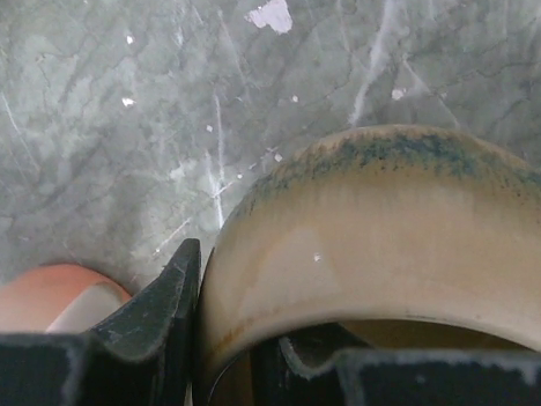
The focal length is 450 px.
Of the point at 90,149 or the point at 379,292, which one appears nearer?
the point at 379,292

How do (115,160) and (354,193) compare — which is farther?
(115,160)

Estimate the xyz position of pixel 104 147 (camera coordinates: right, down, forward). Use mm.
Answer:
(-67, -22, 177)

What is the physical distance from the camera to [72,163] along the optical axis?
18.4 cm

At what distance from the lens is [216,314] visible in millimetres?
95

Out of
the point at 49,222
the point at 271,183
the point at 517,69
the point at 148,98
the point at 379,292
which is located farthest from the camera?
the point at 49,222

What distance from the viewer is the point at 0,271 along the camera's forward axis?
22.7 centimetres

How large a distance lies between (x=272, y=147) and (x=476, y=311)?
0.100m

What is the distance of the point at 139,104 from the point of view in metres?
0.165

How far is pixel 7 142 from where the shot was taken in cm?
18.6

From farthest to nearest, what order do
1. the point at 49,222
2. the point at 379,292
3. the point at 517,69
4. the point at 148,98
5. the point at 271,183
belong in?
the point at 49,222 → the point at 148,98 → the point at 517,69 → the point at 271,183 → the point at 379,292

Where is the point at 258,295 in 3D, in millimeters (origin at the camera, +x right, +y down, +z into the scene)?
(-2, 18, 87)

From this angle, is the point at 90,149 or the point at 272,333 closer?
the point at 272,333

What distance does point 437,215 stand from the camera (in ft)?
0.279

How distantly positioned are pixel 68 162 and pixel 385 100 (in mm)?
128

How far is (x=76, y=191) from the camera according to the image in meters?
0.191

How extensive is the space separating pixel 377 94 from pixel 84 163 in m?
0.118

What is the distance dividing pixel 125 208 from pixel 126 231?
0.039ft

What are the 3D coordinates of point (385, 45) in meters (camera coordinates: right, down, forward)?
(0.035, -0.048, 0.139)

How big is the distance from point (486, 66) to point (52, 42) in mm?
147

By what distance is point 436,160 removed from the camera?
97 mm

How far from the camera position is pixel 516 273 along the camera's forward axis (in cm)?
7.9
